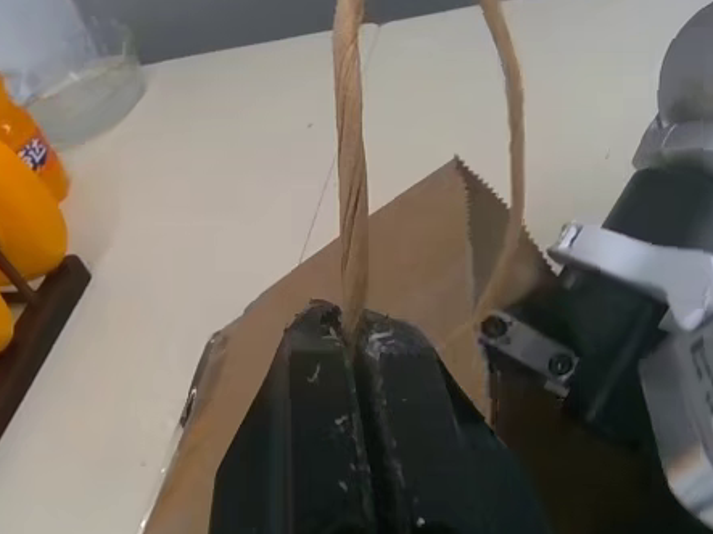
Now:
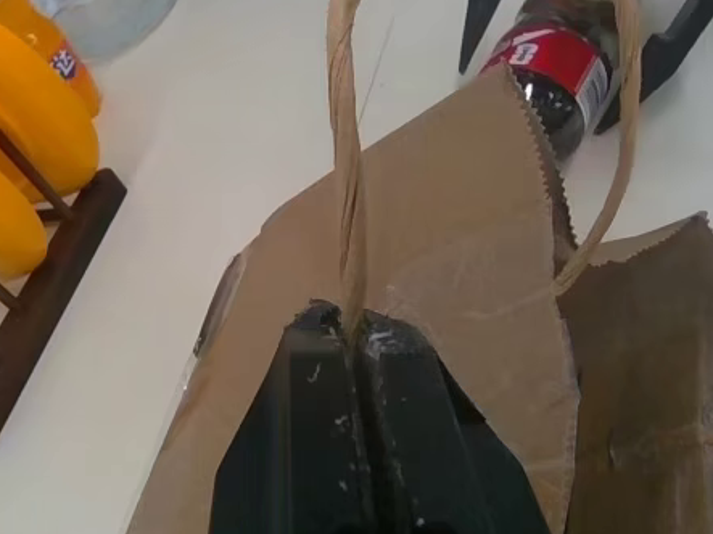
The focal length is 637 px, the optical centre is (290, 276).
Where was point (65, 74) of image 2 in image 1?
[36, 162]
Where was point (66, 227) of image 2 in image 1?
[31, 311]
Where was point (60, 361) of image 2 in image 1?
[19, 445]
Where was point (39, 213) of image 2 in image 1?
[3, 295]
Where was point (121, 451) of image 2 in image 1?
out of view
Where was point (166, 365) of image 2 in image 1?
[125, 451]
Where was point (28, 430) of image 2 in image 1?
out of view
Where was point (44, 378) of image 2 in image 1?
[2, 463]
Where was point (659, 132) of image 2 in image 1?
hidden
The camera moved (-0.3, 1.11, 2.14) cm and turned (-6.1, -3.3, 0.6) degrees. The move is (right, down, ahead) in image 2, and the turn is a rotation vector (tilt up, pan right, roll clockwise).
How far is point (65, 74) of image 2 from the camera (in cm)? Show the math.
In image 1: (36, 162)
Lens distortion: small
With the camera's turn undone = (36, 162) rotated by (6.1, 3.3, -0.6) degrees = (70, 96)
Disparity in y = 96 - 74 = 22 px
Pixels from centre = 96 - 276 = -180 px
Depth = (focal length × move down - pixels from centre × move ahead) / disparity = (637 × 1.11 - (-180) × 2.14) / 22 = (707.07 - (-385.2)) / 22 = 1092.27 / 22 = 49.6 cm
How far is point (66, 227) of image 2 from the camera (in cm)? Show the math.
In image 1: (31, 311)
Lens distortion: small
With the camera's turn undone = (31, 311) rotated by (6.1, 3.3, -0.6) degrees = (73, 246)
Disparity in y = 246 - 227 = 19 px
Pixels from centre = 246 - 276 = -30 px
Depth = (focal length × move down - pixels from centre × move ahead) / disparity = (637 × 1.11 - (-30) × 2.14) / 19 = (707.07 - (-64.2)) / 19 = 771.27 / 19 = 40.6 cm
